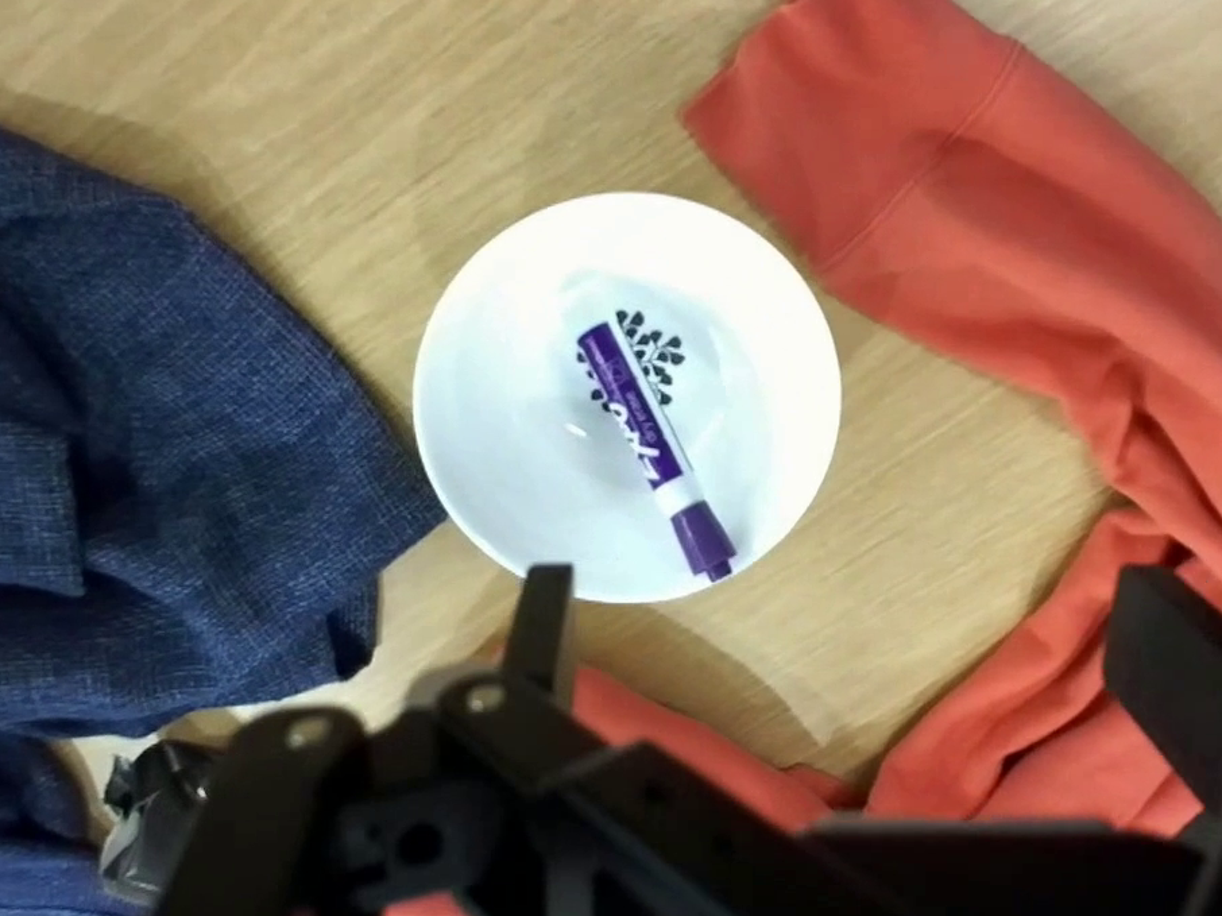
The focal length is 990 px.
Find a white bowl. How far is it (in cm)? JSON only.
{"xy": [497, 363], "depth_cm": 37.7}
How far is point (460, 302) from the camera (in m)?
0.330
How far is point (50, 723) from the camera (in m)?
0.434
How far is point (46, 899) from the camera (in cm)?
47.3
